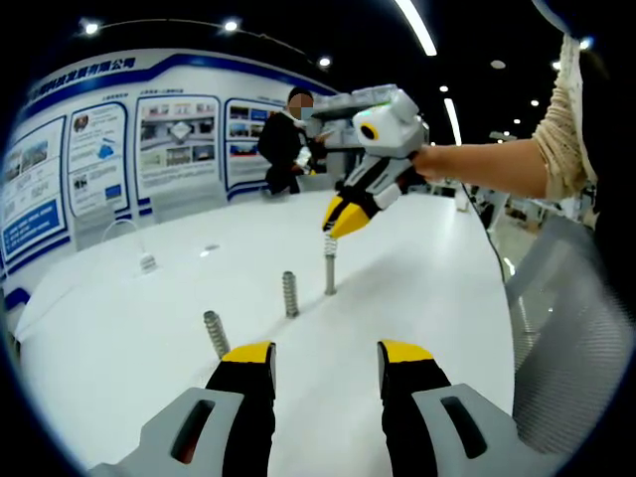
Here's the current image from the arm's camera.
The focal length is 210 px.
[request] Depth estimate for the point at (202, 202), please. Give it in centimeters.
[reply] 95.2 cm
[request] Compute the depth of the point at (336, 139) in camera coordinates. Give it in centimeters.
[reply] 267.2 cm
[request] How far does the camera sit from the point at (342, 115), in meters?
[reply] 2.686 m
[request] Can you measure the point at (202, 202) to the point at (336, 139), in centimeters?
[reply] 226.3 cm
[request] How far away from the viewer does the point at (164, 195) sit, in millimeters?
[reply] 795 mm
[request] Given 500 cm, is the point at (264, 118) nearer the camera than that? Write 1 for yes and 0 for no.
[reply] 1
